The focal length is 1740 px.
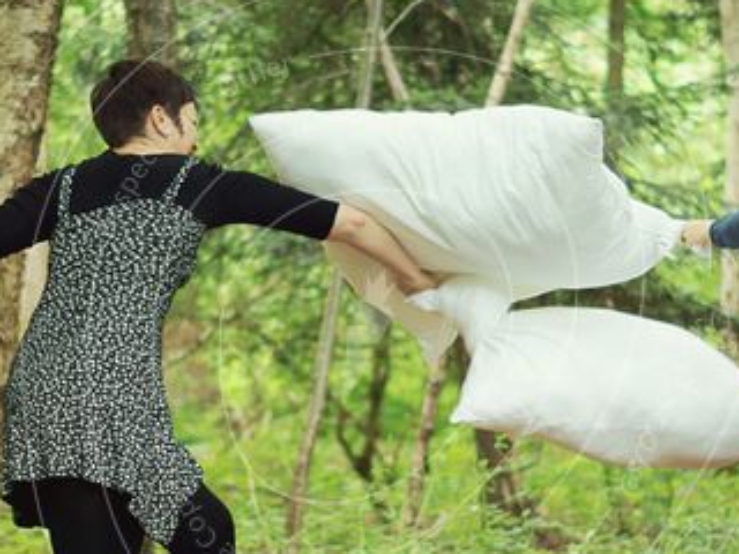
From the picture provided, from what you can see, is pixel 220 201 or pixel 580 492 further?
pixel 580 492

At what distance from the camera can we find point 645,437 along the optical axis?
3661 mm

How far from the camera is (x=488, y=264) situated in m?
3.79

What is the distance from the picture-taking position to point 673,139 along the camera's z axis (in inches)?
276

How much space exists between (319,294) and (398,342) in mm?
1502

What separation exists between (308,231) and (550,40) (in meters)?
4.07

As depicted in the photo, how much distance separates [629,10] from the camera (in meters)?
9.57

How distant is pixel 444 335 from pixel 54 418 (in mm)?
949

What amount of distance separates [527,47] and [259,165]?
1372 mm

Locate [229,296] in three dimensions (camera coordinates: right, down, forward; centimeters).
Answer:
(-72, 10, 896)

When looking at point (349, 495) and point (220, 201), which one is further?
point (349, 495)

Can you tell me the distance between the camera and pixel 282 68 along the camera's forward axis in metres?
6.99

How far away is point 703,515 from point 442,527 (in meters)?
1.32

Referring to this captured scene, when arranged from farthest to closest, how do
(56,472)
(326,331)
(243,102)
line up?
(243,102)
(326,331)
(56,472)

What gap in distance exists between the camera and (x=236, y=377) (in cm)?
1088

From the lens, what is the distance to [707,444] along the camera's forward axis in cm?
367

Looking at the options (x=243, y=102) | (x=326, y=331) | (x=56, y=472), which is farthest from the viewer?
(x=243, y=102)

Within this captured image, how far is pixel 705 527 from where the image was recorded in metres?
6.64

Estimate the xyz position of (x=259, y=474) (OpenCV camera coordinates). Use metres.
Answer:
(-0.55, 0.98, 8.61)

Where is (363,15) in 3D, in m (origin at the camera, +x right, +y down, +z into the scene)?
(-0.02, -1.06, 7.16)

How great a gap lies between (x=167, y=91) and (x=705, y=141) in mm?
8536

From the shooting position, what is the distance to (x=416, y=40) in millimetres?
7220

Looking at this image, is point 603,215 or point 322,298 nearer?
point 603,215
